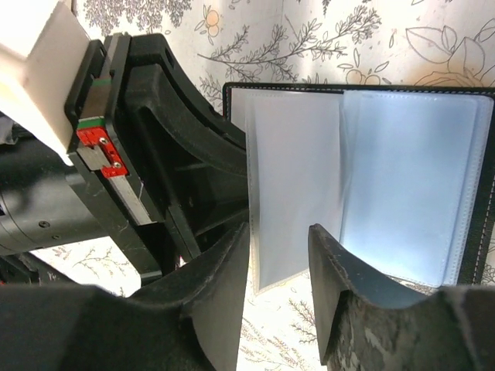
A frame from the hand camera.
Is the card holder located at 435,259 inside 4.4 cm of the manipulator's finger tips?
No.
